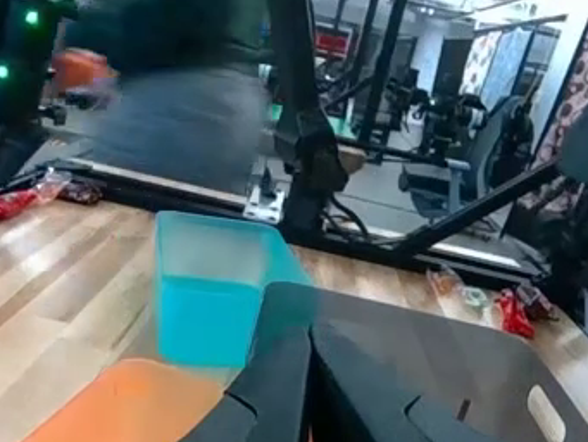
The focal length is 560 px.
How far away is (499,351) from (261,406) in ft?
1.214

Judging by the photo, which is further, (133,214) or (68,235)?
(133,214)

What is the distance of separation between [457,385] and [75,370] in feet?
0.917

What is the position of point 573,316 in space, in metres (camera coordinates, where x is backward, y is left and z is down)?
(-0.750, -0.368, 0.127)

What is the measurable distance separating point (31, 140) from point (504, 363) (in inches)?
19.90

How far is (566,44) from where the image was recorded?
4085 millimetres

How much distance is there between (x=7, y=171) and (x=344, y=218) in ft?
1.467

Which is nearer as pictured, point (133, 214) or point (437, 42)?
point (133, 214)

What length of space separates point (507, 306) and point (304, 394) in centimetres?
69.2

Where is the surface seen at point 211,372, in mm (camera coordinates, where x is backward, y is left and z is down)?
(-424, 64, 117)

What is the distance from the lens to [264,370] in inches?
3.19

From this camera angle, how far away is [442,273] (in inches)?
30.10

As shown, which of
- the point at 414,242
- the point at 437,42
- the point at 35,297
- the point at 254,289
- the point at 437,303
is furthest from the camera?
the point at 437,42

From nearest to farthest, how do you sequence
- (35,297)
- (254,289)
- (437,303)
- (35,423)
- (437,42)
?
1. (35,423)
2. (35,297)
3. (254,289)
4. (437,303)
5. (437,42)

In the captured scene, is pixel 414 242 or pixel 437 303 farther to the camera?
pixel 414 242

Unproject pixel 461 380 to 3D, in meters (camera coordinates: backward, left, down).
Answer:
(-0.410, -0.122, 0.117)

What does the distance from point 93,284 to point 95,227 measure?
15.9cm

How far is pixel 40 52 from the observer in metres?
0.535

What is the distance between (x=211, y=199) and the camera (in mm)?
830

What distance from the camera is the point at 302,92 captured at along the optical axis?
697mm

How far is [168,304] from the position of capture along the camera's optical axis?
409 millimetres

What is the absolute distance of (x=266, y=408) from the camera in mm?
68

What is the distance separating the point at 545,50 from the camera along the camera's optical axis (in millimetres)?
4109
